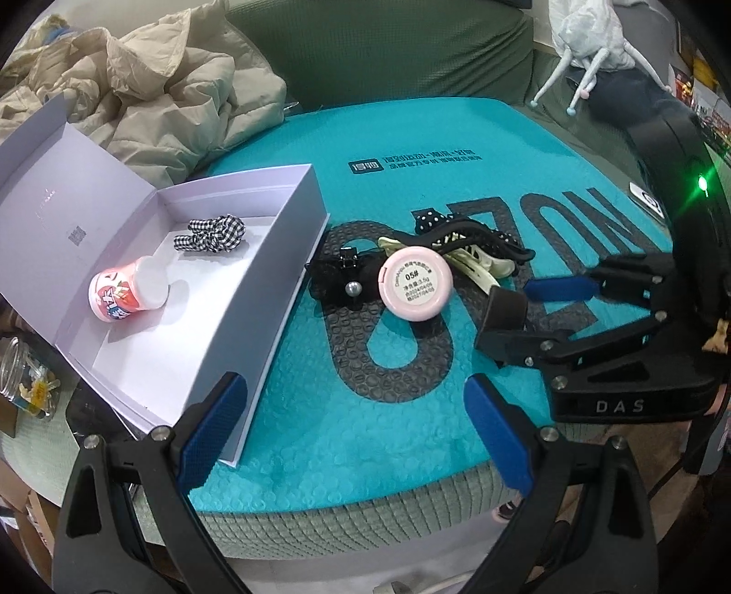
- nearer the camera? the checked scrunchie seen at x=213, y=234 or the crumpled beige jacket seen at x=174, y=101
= checked scrunchie
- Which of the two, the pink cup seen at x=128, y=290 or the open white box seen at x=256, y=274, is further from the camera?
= pink cup
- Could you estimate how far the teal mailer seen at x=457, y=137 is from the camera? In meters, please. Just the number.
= 0.379
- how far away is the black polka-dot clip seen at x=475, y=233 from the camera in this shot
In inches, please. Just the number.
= 7.4
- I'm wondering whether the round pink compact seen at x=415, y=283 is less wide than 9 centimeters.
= Yes
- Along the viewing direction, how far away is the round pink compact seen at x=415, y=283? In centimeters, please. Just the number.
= 17.8
